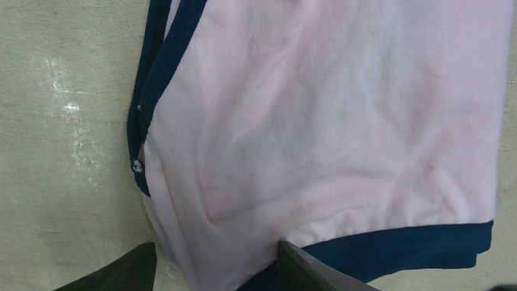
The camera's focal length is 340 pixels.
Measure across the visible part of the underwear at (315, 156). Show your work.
True size ≈ 15.9 cm
Edges: (130, 156), (497, 156)
Apparent size = 497 − 130 = 367 px
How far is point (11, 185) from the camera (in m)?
0.13
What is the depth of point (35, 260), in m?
0.15
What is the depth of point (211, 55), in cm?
12.3
